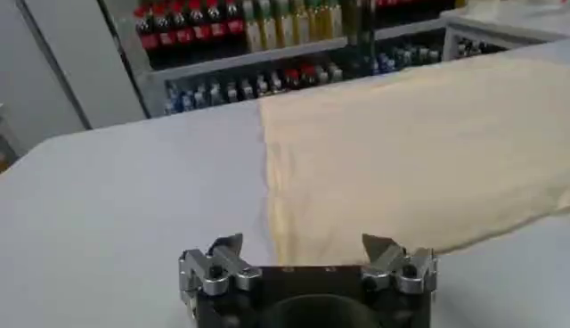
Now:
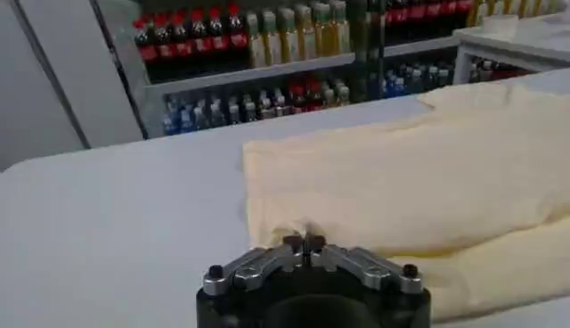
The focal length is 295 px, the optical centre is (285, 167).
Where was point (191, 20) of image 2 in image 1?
[189, 8]
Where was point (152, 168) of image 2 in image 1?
[164, 139]
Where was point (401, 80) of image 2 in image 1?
[392, 62]
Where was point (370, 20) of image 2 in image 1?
[361, 3]
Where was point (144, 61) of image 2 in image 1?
[146, 49]
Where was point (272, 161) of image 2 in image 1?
[266, 130]
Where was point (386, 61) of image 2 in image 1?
[377, 44]
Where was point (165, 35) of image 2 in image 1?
[164, 23]
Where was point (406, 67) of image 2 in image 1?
[398, 49]
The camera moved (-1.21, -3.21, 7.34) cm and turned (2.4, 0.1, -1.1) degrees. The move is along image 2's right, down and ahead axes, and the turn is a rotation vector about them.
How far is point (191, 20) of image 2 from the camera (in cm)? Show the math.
In image 1: (189, 8)
Lens distortion: small
Corrected for the turn = (189, 8) rotated by (-2.4, -0.1, 1.1) degrees = (193, 22)
Disparity in x = 193 - 191 = 2 px, too small to triangulate
Estimated depth ≈ 114.7 cm
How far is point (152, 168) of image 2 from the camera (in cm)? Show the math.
In image 1: (164, 139)
Lens distortion: small
Corrected for the turn = (164, 139) rotated by (-2.4, -0.1, 1.1) degrees = (164, 149)
Disparity in y = 149 - 168 = -19 px
Pixels from centre = 149 - 167 = -18 px
Depth = (focal length × move down - pixels from centre × move ahead) / disparity = (295 × (-3.21) - (-18) × 7.34) / (-19) = (-946.95 - (-132.12)) / (-19) = -814.83 / (-19) = 42.9 cm
